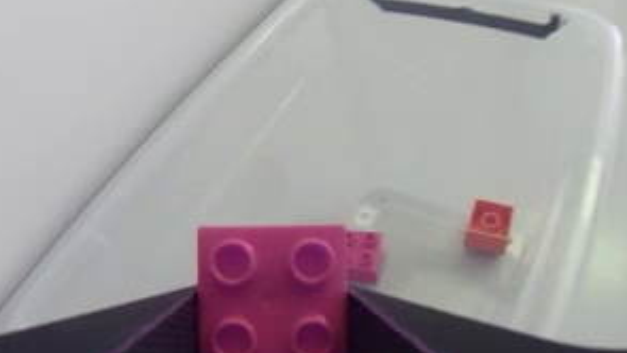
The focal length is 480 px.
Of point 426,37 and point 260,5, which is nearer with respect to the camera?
point 426,37

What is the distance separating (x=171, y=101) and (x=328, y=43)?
30.3 centimetres

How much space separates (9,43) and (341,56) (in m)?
0.29

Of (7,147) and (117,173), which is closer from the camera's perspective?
(7,147)

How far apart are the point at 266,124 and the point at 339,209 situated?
0.12 metres

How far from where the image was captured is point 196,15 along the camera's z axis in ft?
1.77

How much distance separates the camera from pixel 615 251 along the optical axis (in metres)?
0.31

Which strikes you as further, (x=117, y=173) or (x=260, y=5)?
(x=260, y=5)

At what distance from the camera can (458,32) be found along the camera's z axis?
27.6 centimetres

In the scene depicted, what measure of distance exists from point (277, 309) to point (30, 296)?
40.9 cm

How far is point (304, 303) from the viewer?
9.8cm

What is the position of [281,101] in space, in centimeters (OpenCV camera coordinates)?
(-2.0, -4.7, 29.8)

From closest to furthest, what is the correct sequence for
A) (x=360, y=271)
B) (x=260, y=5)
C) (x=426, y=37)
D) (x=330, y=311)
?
(x=330, y=311) < (x=426, y=37) < (x=360, y=271) < (x=260, y=5)

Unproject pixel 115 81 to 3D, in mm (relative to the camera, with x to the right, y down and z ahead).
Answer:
(-207, -100, 470)

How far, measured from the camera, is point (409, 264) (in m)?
0.35

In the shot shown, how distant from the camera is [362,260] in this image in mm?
335

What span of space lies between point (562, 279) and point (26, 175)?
1.471 ft

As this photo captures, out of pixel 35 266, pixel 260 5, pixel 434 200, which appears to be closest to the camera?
pixel 434 200

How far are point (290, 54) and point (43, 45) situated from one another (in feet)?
0.85

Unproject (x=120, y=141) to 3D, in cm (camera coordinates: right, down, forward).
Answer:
(-21.2, -3.8, 49.8)

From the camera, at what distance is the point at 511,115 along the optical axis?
1.196ft

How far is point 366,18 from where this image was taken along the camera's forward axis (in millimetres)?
287

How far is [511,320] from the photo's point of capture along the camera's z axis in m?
0.30
